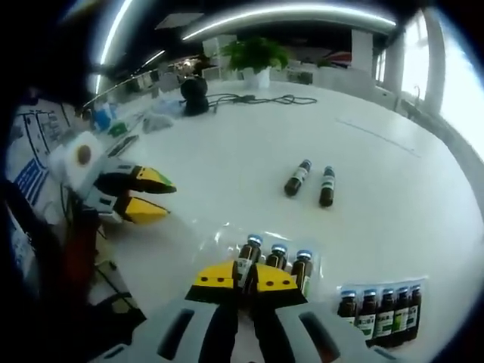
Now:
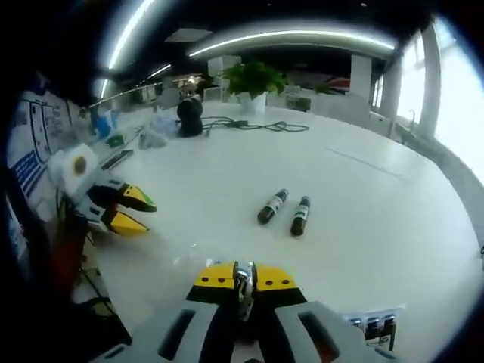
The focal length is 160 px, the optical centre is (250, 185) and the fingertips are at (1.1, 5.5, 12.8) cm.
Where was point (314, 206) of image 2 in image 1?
[338, 176]
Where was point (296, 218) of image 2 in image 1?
[323, 189]
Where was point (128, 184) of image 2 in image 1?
[141, 166]
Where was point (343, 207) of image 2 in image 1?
[365, 177]
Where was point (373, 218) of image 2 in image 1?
[393, 190]
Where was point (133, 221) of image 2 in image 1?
[151, 205]
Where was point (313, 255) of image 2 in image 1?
[344, 225]
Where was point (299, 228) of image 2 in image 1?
[327, 199]
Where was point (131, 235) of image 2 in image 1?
[148, 221]
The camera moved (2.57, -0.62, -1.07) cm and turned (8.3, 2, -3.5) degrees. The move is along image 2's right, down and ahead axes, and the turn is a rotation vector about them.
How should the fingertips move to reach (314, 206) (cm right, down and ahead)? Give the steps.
Match in image 1: (338, 176)
Lens distortion: too large to triangulate
Depth ≈ 24.1 cm
Right of the camera ≈ 10.2 cm
Down from the camera ≈ 3.3 cm
Offset = (right, down, depth) - fingertips = (10.2, 3.3, 24.1) - (1.1, 5.5, 12.8) = (9.1, -2.2, 11.3) cm
Between the fingers? no
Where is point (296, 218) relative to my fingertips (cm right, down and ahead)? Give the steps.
Match in image 1: (323, 189)
Lens distortion: too large to triangulate
Depth ≈ 20.0 cm
Right of the camera ≈ 5.9 cm
Down from the camera ≈ 4.3 cm
Offset = (right, down, depth) - fingertips = (5.9, 4.3, 20.0) - (1.1, 5.5, 12.8) = (4.8, -1.2, 7.2) cm
Between the fingers? no
